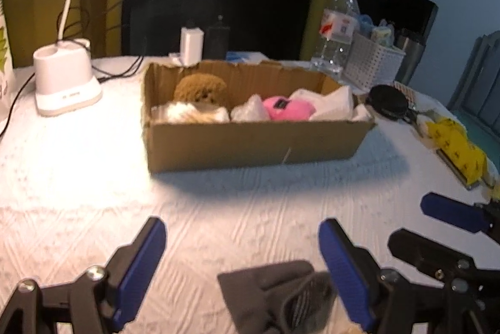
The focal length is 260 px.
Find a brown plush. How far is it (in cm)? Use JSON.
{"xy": [199, 90], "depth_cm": 29.6}
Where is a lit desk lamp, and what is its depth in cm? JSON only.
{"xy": [66, 85], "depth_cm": 31.2}
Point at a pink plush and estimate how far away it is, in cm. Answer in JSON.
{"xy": [286, 106], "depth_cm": 31.9}
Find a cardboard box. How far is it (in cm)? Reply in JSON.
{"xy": [255, 141], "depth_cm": 24.6}
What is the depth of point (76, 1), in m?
0.383
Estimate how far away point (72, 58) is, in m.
0.296
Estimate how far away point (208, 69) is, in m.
0.316
